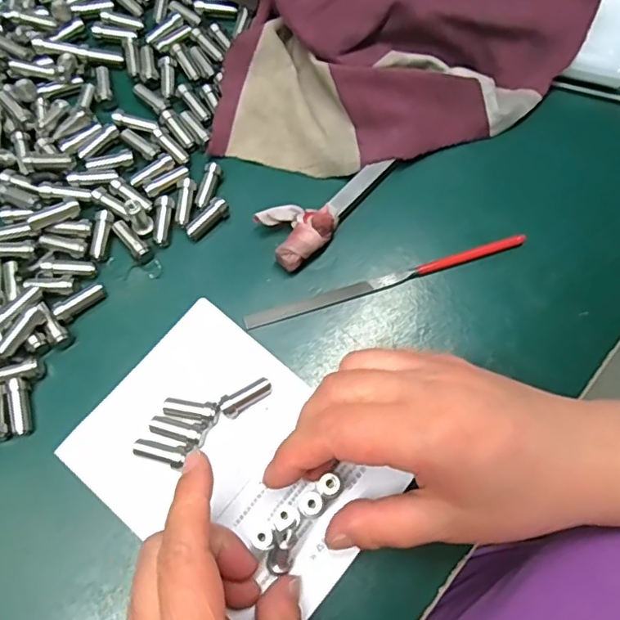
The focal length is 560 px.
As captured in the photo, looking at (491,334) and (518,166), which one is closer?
(491,334)

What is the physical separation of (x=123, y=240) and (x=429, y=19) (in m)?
0.215

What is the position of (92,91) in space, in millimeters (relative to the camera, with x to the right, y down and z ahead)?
(-129, -130, 333)

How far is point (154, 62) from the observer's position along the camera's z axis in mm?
342

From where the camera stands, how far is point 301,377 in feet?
0.933

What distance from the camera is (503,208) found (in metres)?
0.322

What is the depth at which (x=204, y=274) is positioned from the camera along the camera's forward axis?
0.998 feet

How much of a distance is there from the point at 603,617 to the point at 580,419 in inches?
2.90

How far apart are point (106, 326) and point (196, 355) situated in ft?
0.173

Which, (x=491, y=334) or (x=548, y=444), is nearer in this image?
(x=548, y=444)

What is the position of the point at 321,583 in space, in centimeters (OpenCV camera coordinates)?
(0.5, 12.3, 25.1)

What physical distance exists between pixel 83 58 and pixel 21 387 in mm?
204

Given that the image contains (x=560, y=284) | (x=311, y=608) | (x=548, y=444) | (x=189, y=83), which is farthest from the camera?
(x=189, y=83)

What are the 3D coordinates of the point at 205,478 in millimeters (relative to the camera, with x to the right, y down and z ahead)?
(-41, 67, 221)

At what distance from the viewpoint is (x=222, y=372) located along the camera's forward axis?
281mm

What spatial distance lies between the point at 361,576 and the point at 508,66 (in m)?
0.298

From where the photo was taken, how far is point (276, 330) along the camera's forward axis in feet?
0.962

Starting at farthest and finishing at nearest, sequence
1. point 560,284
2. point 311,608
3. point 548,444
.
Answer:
1. point 560,284
2. point 311,608
3. point 548,444

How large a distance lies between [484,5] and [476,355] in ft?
0.660

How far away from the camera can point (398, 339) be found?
0.964 feet

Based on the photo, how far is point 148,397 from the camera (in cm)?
27.4

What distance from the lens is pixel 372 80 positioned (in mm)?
322

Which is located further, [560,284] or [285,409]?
[560,284]
